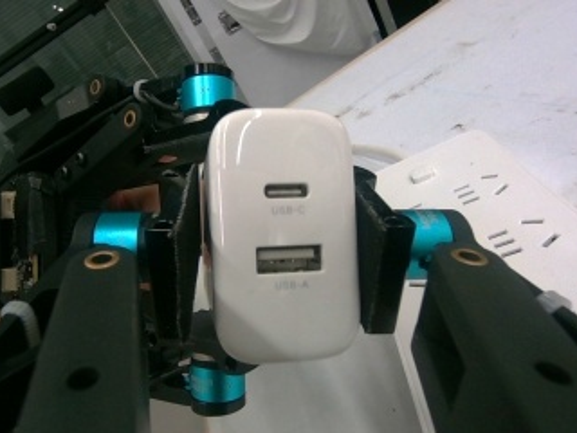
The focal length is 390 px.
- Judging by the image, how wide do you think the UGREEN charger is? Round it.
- 4 cm
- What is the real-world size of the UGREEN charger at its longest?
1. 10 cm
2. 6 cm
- 2
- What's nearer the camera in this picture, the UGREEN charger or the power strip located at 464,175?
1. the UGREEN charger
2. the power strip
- 1
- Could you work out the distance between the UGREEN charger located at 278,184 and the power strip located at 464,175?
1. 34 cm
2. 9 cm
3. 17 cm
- 3
